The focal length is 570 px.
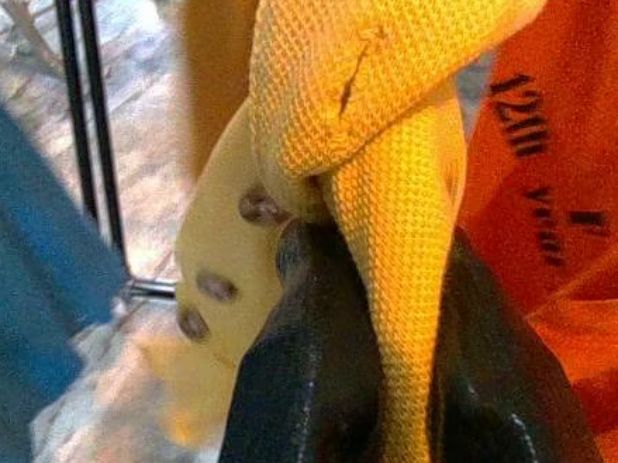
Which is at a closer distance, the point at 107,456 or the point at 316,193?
the point at 316,193

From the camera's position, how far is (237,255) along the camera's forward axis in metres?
0.115

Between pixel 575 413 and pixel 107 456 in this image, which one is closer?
pixel 575 413

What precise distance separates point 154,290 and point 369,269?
2.752 feet

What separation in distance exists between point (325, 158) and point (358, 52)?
0.012m

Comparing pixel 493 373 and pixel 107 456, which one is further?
pixel 107 456

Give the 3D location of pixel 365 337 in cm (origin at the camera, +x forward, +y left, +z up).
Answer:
(6.3, -0.6, -1.2)

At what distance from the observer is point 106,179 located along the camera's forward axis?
0.776 meters

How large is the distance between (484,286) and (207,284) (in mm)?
73

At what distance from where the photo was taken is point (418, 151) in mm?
65

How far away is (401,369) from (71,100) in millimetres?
738

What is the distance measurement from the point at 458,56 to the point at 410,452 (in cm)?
4.4

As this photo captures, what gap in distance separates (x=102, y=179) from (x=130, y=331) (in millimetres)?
236

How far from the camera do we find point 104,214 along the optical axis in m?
0.795

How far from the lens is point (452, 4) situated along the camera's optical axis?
0.060 meters

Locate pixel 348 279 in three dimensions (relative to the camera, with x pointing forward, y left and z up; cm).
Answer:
(6.8, -0.5, -0.6)

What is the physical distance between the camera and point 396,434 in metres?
0.063

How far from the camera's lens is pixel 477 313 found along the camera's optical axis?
0.063 metres

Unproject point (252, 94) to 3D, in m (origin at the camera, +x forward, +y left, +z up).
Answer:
(0.071, 0.007, 0.017)

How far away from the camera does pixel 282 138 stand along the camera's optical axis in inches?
2.60

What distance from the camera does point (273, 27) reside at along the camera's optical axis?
0.067 meters
